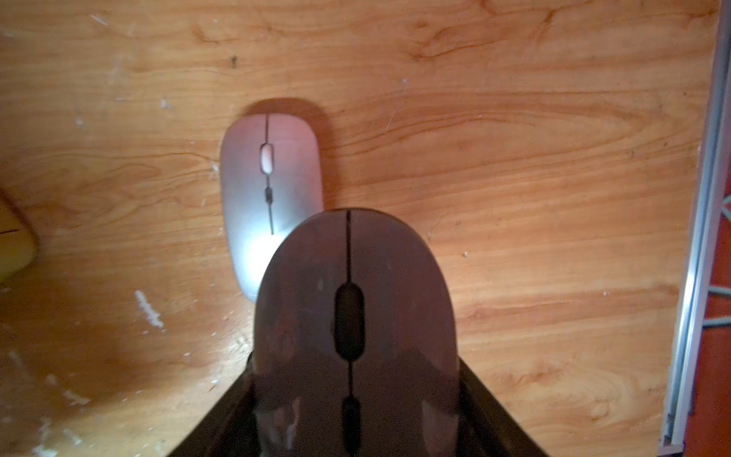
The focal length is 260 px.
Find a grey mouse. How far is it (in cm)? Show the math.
Pixel: (270, 153)
Edges: (223, 211), (322, 202)
Size in pixels = √((322 - 223)² + (211 - 202)²) = 99 px
Real size ≈ 5.6 cm
Distance from the camera = focal length · real size / size in pixels = 260 · 5.6 / 99 = 14.7 cm
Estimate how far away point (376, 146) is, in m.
0.16
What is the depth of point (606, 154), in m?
0.16
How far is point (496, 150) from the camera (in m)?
0.16
